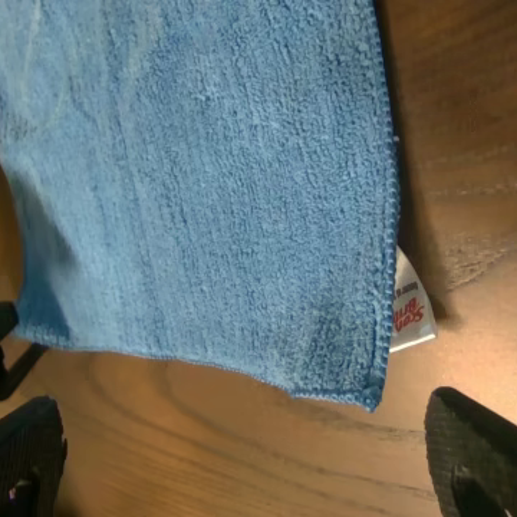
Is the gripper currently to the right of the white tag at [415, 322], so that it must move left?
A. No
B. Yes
A
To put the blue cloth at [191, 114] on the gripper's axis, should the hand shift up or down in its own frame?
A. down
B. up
B
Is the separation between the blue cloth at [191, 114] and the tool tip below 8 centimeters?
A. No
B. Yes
A
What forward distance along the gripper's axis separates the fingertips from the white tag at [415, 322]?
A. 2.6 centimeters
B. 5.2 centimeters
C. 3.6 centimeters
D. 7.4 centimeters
B
